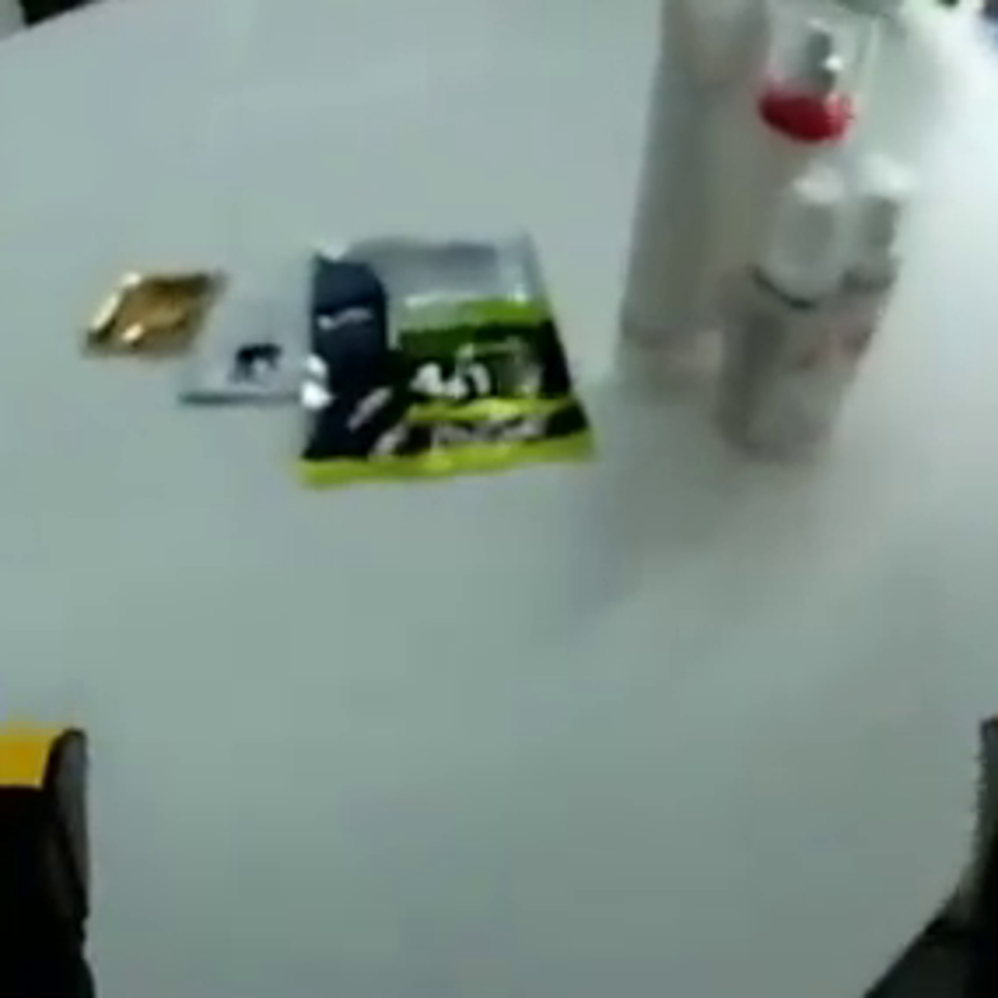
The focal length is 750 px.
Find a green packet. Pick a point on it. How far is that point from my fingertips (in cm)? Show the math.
Where the fingertips would meet: at (514, 683), depth ~ 12.4 cm
Green packet: at (435, 355), depth ~ 33.5 cm
Ahead = object depth - fingertip depth = 33.5 - 12.4 = 21.1 cm
Right of the fingertips ~ -3.9 cm
Down from the fingertips ~ -6.9 cm
Straight-line distance = sqrt(ahead**2 + right**2 + down**2) = sqrt(21.1**2 + (-3.9)**2 + (-6.9)**2) = 22.5 cm
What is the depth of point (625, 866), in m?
0.192
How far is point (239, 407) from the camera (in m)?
0.313
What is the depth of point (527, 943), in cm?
17.4
